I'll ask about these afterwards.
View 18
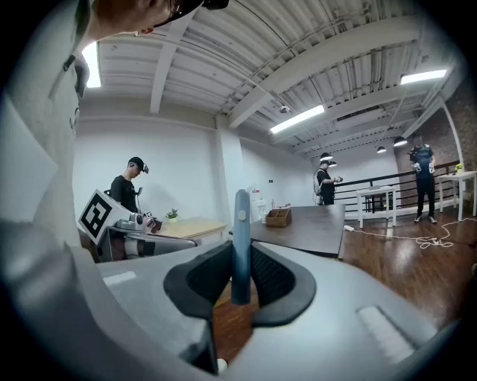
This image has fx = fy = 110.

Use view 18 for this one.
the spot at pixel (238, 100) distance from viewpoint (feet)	6
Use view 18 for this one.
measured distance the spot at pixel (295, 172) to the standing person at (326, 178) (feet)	8
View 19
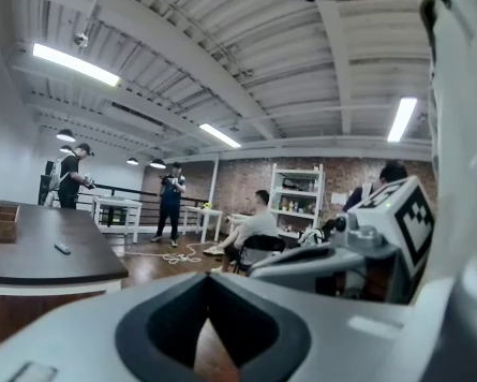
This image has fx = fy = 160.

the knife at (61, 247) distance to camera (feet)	1
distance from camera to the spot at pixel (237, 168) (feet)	15
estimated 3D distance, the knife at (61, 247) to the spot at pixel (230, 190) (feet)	14
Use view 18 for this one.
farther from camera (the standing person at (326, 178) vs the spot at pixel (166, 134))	standing person at (326, 178)
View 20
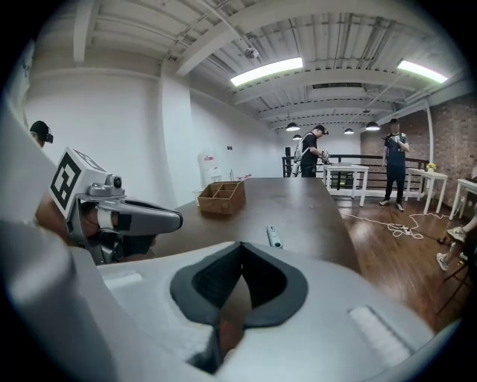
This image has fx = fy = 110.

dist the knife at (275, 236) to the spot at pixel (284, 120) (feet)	20
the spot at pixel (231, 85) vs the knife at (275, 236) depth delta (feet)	6
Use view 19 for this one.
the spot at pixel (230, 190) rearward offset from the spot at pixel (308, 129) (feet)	4
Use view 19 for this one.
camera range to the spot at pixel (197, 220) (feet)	14
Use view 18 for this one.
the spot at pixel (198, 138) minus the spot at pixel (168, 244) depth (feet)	6
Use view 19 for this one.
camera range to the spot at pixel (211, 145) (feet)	15
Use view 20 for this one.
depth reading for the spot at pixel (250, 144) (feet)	12
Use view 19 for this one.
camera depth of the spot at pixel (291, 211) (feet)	10
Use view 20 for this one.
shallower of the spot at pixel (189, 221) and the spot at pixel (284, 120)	spot at pixel (189, 221)
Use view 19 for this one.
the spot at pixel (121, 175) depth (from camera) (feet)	14
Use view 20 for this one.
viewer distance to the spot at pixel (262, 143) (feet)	14
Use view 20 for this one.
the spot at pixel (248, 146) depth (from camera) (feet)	11
